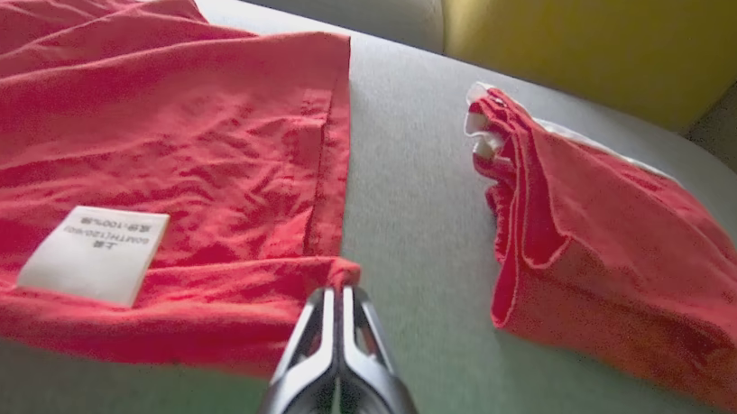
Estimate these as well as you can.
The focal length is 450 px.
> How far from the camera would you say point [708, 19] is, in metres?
0.488
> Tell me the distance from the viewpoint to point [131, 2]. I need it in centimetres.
27.4
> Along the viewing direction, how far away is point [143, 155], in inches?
8.1
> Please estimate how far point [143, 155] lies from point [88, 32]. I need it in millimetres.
95
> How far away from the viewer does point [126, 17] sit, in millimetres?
251
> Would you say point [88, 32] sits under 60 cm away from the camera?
Yes
